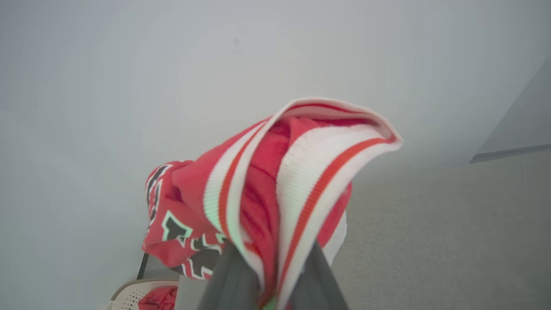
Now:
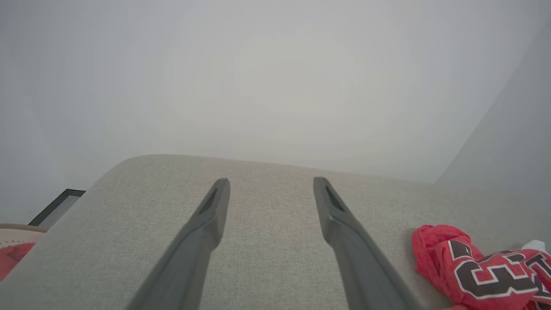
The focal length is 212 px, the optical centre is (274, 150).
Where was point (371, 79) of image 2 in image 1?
[407, 94]
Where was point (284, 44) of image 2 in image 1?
[309, 83]
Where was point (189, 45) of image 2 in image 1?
[217, 102]
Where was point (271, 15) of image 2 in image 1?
[292, 61]
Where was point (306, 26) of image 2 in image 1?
[331, 63]
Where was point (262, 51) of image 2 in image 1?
[287, 93]
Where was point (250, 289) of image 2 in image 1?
out of view
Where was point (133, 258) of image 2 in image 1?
out of view
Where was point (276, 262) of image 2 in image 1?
out of view
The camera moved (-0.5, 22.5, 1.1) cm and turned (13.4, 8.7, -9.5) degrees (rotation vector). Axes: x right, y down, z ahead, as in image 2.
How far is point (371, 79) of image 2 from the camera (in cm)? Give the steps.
Match in image 1: (407, 94)
Lens distortion: small
Corrected for the turn = (407, 94) rotated by (-13.4, -8.7, 9.5) degrees = (366, 165)
Parallax in y = 165 - 79 = 86 px
Pixels from centre = 165 - 150 = 15 px
Depth = (focal length * move down - pixels from centre * move ahead) / parallax = (212 * 22.5 - 15 * 1.1) / 86 = (4770 - 16.5) / 86 = 4753.5 / 86 = 55.3 cm
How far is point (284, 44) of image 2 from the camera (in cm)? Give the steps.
Match in image 1: (309, 83)
Lens distortion: small
Corrected for the turn = (309, 83) rotated by (-13.4, -8.7, 9.5) degrees = (282, 139)
Parallax in y = 139 - 44 = 95 px
Pixels from centre = 139 - 150 = -11 px
Depth = (focal length * move down - pixels from centre * move ahead) / parallax = (212 * 22.5 - (-11) * 1.1) / 95 = (4770 - (-12.1)) / 95 = 4782.1 / 95 = 50.3 cm
